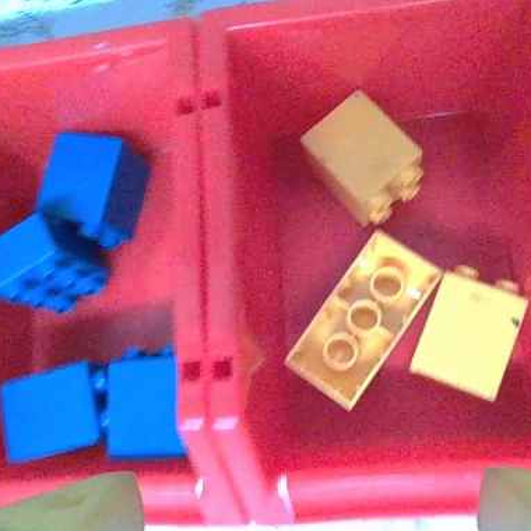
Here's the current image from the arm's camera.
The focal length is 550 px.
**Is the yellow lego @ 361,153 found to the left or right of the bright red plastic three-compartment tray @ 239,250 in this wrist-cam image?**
Right

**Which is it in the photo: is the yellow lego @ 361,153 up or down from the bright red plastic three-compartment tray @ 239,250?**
Up

